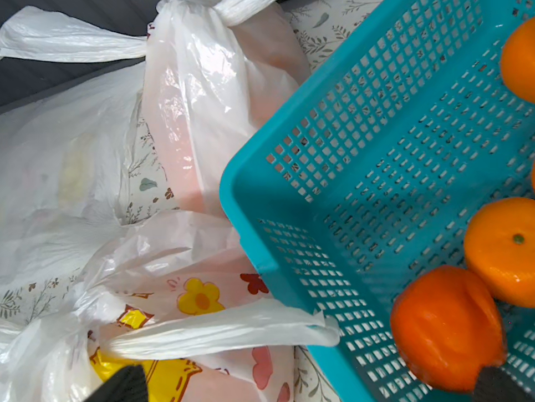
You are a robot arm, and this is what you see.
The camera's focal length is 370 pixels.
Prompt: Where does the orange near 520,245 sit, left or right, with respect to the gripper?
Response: The orange near 520,245 is positioned to the gripper's right.

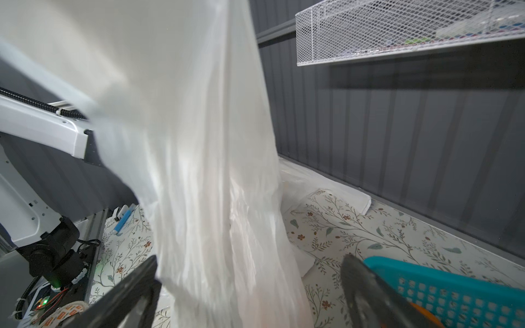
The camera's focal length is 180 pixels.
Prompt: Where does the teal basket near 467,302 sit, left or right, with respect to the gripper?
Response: The teal basket near 467,302 is positioned to the gripper's right.

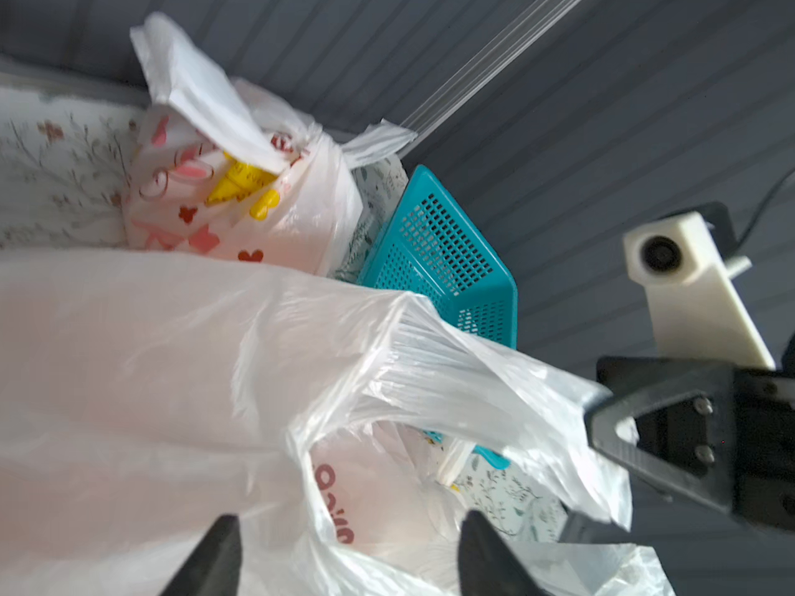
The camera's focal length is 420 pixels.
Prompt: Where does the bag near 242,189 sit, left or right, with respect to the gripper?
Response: The bag near 242,189 is positioned to the gripper's left.

